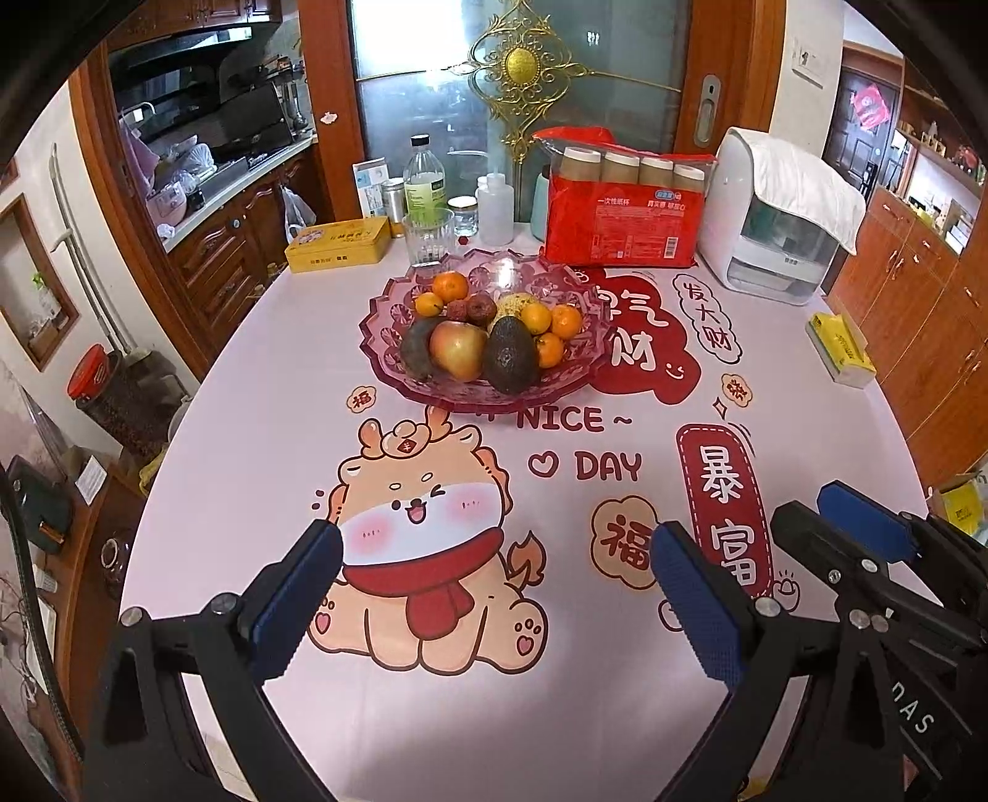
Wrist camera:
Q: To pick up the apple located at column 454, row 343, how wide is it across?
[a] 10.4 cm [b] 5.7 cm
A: b
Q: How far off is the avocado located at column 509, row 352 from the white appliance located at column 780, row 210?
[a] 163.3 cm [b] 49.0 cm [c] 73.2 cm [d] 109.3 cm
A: b
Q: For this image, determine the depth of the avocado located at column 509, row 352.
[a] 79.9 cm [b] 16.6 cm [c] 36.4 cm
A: c
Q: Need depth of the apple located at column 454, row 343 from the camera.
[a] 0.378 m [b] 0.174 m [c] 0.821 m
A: a
